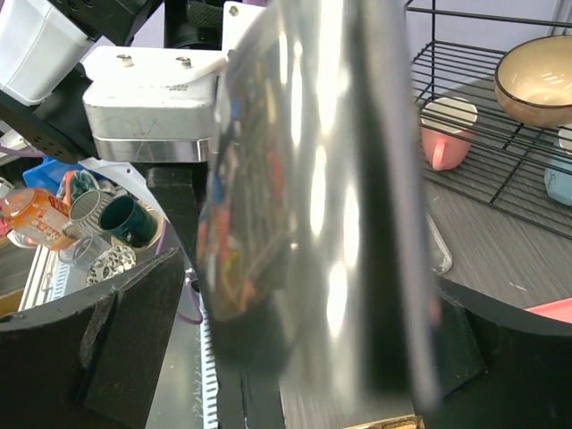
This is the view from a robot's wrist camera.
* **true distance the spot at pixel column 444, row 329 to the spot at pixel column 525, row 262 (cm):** 52.0
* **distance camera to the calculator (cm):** Can't see any calculator.
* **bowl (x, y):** column 536, row 80
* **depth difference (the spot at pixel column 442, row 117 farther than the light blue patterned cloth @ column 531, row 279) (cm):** Not in this picture.
